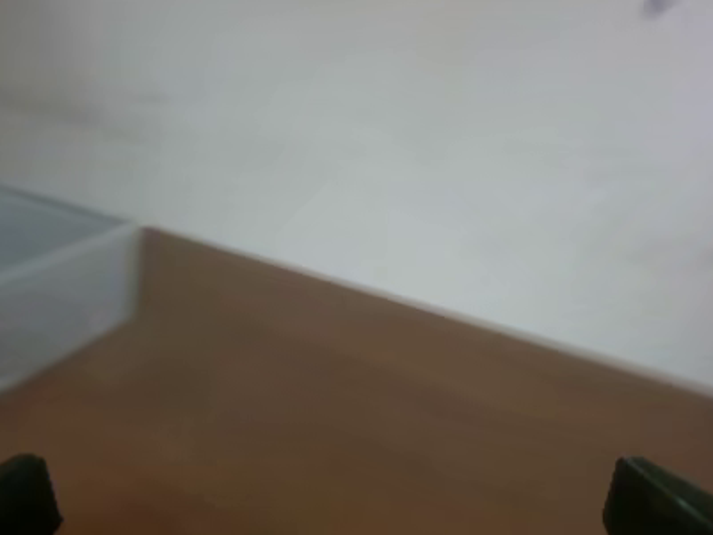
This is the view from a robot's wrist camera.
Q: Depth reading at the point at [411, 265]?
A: 65.9cm
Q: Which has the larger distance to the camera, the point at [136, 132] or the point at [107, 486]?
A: the point at [136, 132]
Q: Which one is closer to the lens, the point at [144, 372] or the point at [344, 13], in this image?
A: the point at [144, 372]
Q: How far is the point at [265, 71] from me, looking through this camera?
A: 65.3cm
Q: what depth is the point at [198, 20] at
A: 66.4cm
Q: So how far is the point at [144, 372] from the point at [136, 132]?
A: 40.3cm
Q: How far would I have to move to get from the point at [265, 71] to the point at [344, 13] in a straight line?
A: 11.2cm
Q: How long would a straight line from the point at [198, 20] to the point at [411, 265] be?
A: 37.8cm
